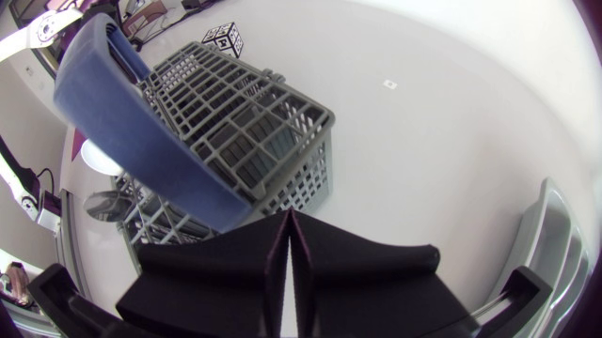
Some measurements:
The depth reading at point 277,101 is 132 millimetres.
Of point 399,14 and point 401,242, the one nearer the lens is point 401,242.
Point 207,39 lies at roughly 338 millimetres from the camera.
